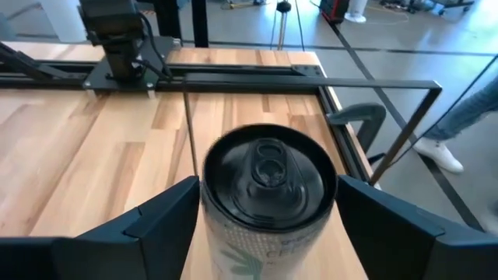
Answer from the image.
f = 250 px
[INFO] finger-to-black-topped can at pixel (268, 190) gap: 0.6 inches
